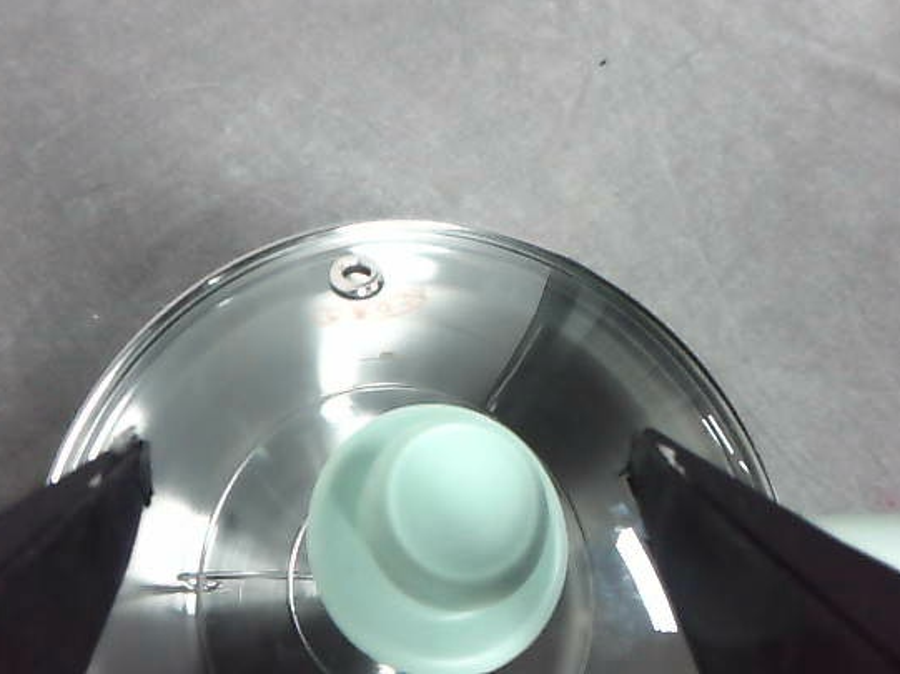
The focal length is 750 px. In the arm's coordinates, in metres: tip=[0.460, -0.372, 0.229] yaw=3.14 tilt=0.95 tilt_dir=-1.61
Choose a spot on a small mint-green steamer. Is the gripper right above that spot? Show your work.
Small mint-green steamer: at (436, 536)
Where the gripper would land: (397, 461)
Error right in the image ≈ 0.007 m
Error up in the image ≈ -0.011 m
Image right, in the arm's axes = (cos(yaw), sin(yaw)) = (cos(3.14), sin(3.14)) = (-1.000, 0.002)
Image up, in the arm's axes = (-sin(yaw), cos(yaw)) = (-0.002, -1.000)
Move = error right × image right + error up × image up = 0.007 × (-1.000, 0.002) + (-0.011) × (-0.002, -1.000) = (-0.007, 0.011) m
Target = tip + move = (0.460, -0.372) + (-0.007, 0.011) = (0.453, -0.361) m
Distance to move = √((-0.007)² + 0.011²) = 0.013 m
Lined up (within 0.02 m)? 0.013 < 0.02, so yes
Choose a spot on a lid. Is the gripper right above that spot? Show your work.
Lid: at (343, 325)
Where the gripper would land: (397, 461)
Error right in the image ≈ -0.010 m
Error up in the image ≈ 0.053 m
Image right, in the arm's axes = (cos(yaw), sin(yaw)) = (cos(3.14), sin(3.14)) = (-1.000, 0.002)
Image up, in the arm's axes = (-sin(yaw), cos(yaw)) = (-0.002, -1.000)
Move = error right × image right + error up × image up = -0.010 × (-1.000, 0.002) + 0.053 × (-0.002, -1.000) = (0.010, -0.053) m
Target = tip + move = (0.460, -0.372) + (0.010, -0.053) = (0.470, -0.425) m
Distance to move = √(0.010² + (-0.053)²) = 0.054 m
Lined up (within 0.02 m)? 0.054 ≥ 0.02, so no
